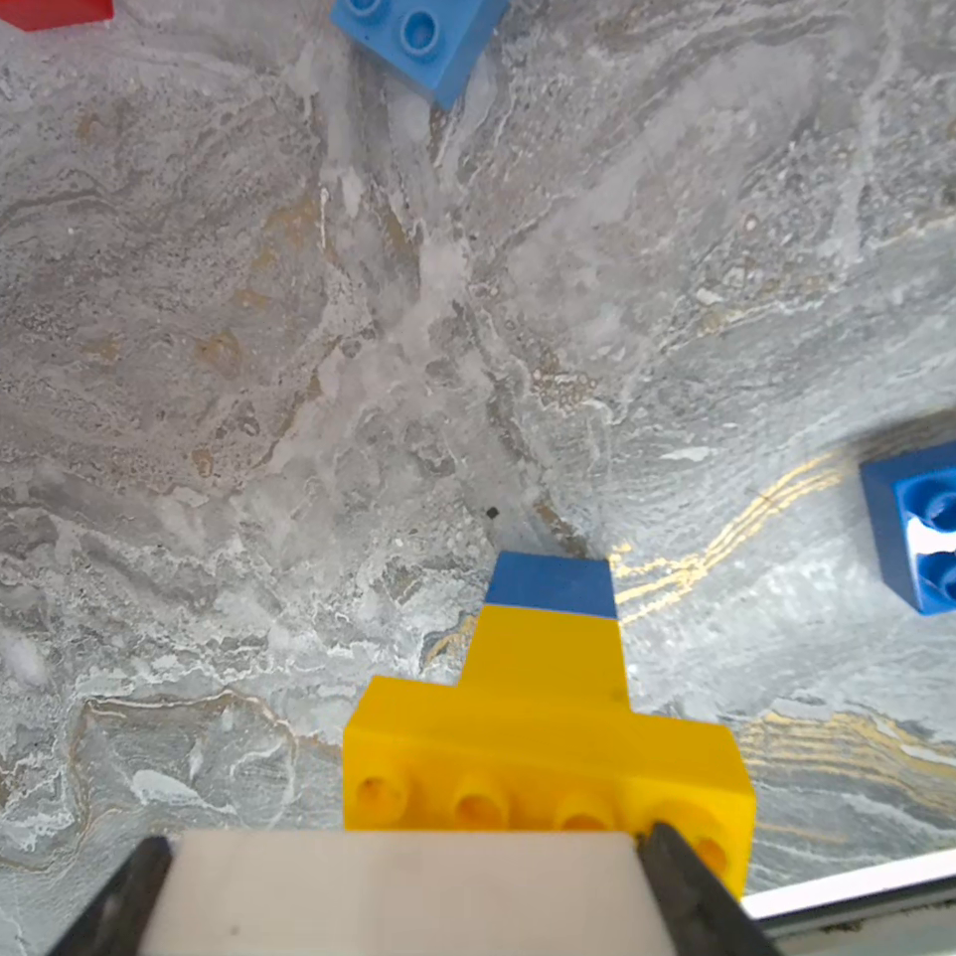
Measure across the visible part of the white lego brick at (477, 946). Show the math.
Real size ≈ 5.6 cm
Opposite edges: (140, 946), (671, 946)
Apparent size = 671 - 140 = 531 px
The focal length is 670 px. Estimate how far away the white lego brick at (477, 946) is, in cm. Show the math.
Depth = focal length · real size / apparent size = 670 · 5.6 / 531 = 7.1 cm
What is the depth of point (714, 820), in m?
0.093
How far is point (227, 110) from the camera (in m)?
0.192
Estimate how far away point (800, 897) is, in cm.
19.7
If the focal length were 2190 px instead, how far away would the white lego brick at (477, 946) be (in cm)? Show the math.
Depth = focal length · real size / apparent size = 2190 · 5.6 / 531 = 23.1 cm
